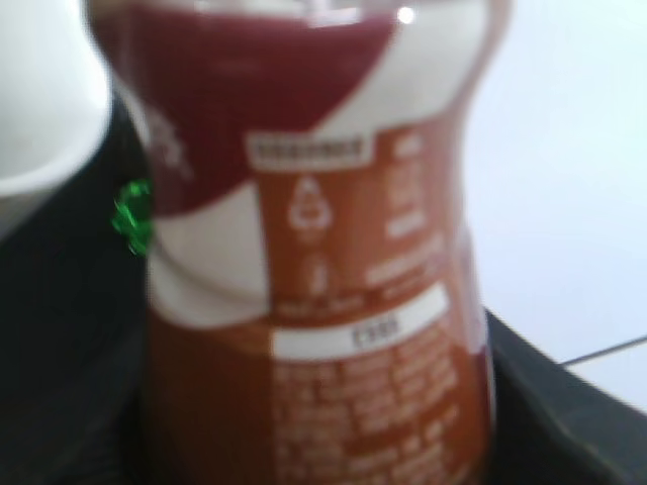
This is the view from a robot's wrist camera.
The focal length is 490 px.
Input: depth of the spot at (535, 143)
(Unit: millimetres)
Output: 346mm
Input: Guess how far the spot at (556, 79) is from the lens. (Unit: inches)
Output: 13.7in
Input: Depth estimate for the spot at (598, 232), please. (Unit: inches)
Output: 13.1in
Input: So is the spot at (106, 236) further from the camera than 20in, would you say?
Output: no
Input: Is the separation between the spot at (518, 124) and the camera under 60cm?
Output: yes
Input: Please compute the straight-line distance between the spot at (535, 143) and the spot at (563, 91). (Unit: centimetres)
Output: 4.1cm
